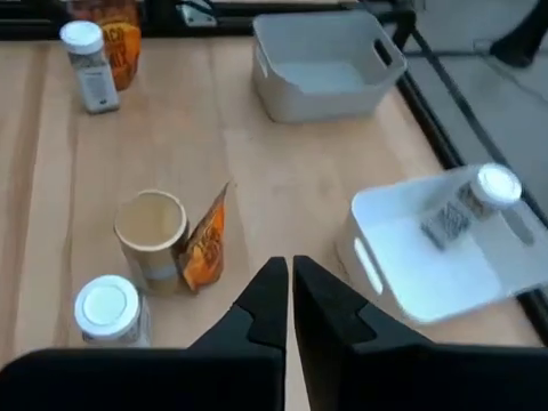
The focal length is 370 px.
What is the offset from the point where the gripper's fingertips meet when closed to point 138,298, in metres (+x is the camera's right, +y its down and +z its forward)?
(-0.105, 0.050, 0.160)

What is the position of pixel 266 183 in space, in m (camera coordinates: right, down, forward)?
(-0.010, -0.028, 0.470)

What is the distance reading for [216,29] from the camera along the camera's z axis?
0.606 meters

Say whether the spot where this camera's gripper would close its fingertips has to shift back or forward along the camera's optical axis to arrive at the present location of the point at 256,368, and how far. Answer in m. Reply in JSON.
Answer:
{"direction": "back", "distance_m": 0.075}

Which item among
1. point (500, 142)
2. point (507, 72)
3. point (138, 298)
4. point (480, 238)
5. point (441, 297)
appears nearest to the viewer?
point (138, 298)

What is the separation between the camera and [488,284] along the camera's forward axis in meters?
0.442

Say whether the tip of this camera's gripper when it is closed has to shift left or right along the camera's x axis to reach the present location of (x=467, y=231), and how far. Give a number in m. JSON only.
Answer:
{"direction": "right", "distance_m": 0.208}

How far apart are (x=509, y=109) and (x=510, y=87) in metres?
0.209

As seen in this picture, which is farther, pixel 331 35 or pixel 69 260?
pixel 331 35

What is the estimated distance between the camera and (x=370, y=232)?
45.6cm

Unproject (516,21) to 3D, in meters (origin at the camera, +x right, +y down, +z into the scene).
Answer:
(1.665, -1.270, 2.645)

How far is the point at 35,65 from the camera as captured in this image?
513 millimetres

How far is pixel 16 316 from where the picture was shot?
336 mm

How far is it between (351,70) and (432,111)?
5.70 inches

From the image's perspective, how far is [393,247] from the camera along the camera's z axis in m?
0.450

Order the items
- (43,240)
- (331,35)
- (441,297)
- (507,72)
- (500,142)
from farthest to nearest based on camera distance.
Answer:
1. (507,72)
2. (500,142)
3. (331,35)
4. (441,297)
5. (43,240)

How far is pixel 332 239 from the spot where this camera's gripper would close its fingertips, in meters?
0.341

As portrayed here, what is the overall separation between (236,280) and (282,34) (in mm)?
371

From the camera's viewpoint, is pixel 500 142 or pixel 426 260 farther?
pixel 500 142

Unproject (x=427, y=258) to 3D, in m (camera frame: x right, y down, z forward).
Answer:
(0.181, 0.063, 0.449)

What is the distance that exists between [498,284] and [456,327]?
81 millimetres

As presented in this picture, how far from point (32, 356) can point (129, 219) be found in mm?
278

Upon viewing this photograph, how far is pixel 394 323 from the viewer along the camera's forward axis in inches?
2.64

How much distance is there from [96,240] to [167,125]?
0.187m

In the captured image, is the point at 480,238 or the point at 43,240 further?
the point at 480,238

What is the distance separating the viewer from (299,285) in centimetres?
8.6

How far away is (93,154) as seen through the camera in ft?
1.469
